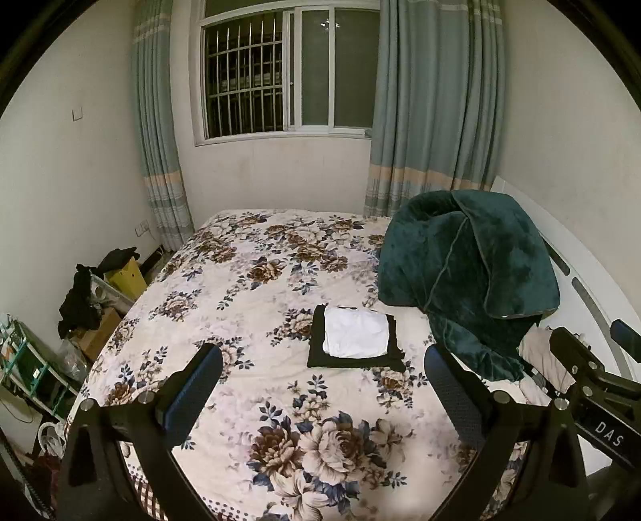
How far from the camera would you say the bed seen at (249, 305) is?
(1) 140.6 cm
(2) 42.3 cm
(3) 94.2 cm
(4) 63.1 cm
3

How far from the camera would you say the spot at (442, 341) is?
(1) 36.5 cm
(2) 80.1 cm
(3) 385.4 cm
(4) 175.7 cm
2

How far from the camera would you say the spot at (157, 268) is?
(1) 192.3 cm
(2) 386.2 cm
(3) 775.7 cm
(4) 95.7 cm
1

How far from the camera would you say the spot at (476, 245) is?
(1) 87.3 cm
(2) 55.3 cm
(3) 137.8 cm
1

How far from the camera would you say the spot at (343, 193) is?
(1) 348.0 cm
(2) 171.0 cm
2

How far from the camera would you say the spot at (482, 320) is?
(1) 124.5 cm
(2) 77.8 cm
2

